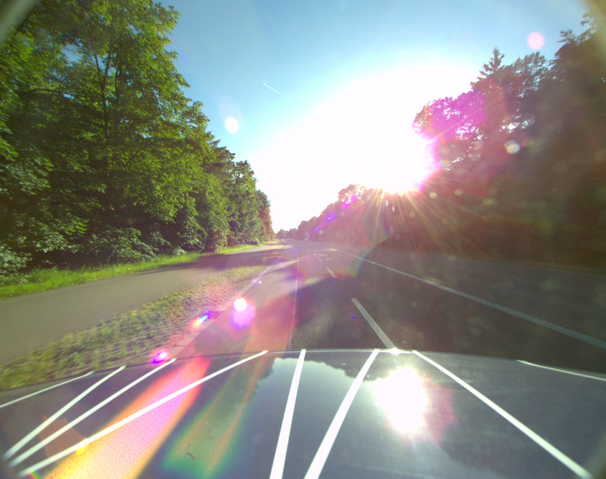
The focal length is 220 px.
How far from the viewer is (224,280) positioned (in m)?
8.73

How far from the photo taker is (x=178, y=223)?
53.5 feet

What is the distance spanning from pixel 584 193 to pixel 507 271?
692 cm

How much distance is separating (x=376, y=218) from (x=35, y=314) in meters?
42.4

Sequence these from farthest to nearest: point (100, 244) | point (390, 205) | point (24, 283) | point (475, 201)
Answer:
1. point (390, 205)
2. point (475, 201)
3. point (100, 244)
4. point (24, 283)

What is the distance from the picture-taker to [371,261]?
1466cm

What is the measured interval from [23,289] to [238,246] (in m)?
26.1

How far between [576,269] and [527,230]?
4.83 metres

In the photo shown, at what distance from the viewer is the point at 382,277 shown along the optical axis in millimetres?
8992

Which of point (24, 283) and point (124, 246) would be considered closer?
point (24, 283)

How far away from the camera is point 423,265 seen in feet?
39.9

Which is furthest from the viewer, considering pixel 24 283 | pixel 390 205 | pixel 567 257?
pixel 390 205

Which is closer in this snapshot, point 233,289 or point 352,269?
point 233,289

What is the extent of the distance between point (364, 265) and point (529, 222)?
1131 cm

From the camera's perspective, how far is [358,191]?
6605 centimetres

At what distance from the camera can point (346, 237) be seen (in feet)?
229

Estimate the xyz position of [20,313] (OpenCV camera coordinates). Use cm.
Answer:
(-657, 171, 506)

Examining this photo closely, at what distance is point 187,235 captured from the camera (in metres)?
16.5

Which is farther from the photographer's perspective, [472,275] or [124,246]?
[124,246]

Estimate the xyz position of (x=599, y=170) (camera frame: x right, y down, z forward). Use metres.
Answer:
(15.88, -3.69, 11.50)

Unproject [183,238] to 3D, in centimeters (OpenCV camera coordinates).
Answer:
(-873, -5, 1588)

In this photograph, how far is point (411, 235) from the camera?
30.3 m

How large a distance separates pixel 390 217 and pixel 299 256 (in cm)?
2313
